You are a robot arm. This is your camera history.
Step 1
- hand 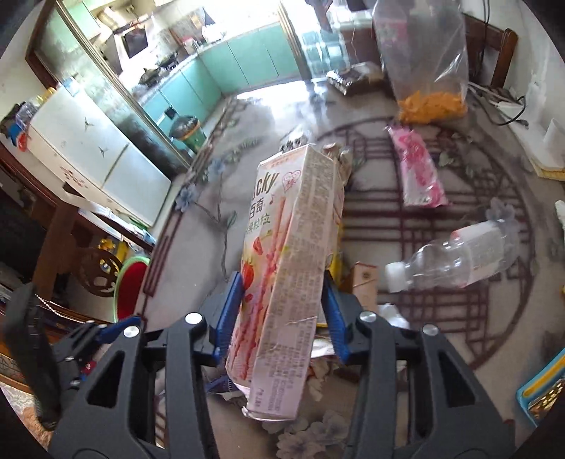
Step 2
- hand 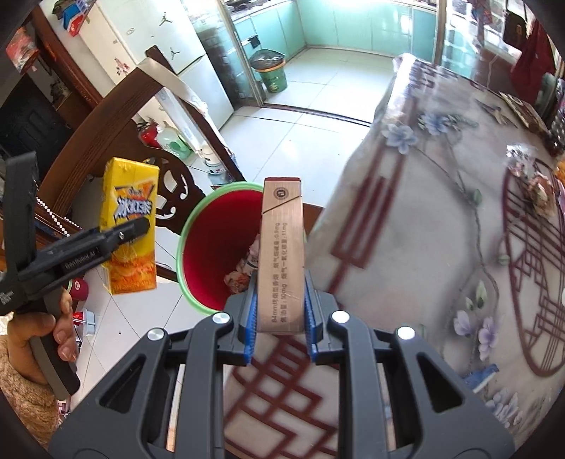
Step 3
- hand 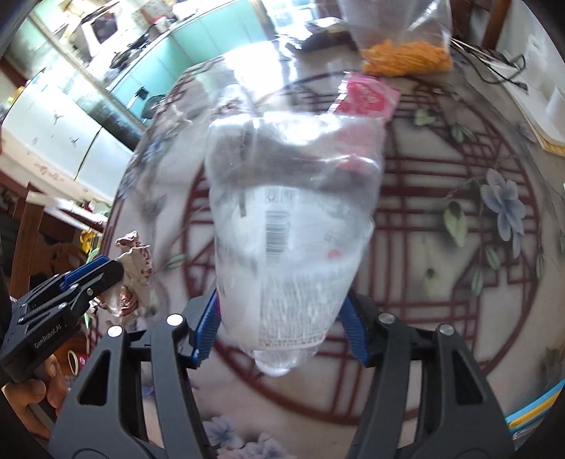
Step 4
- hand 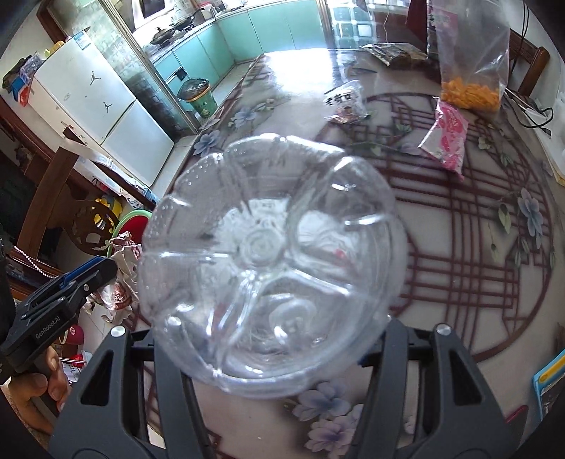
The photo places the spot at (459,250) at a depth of 18.1 cm.
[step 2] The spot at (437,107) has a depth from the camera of 29.1 cm.
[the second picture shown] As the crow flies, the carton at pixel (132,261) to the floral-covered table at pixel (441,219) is 34.6 cm.
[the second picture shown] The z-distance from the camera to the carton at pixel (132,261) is 17.2 cm.
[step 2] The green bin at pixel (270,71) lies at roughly 146.5 cm from the camera.
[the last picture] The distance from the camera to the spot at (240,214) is 8.5 cm.
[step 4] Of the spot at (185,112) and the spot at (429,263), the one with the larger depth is the spot at (185,112).
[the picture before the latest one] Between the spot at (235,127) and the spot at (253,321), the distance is 7.7 cm.
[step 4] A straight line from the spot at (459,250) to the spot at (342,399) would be 20.2 cm long.
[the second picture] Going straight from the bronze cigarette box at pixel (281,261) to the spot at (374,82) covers 200.6 cm.
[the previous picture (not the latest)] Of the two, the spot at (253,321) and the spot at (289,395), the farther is the spot at (289,395).
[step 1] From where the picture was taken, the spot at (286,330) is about 8.8 cm away.
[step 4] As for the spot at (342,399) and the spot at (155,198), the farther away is the spot at (155,198).
